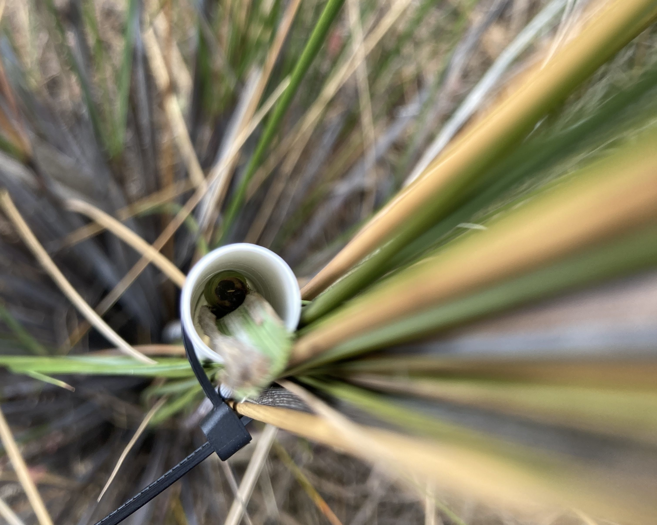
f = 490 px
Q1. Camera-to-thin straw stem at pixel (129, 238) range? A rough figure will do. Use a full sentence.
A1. The depth of the thin straw stem at pixel (129, 238) is 14 centimeters.

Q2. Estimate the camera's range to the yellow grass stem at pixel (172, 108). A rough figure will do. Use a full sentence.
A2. In this image, the depth of the yellow grass stem at pixel (172, 108) is roughly 15 centimeters.

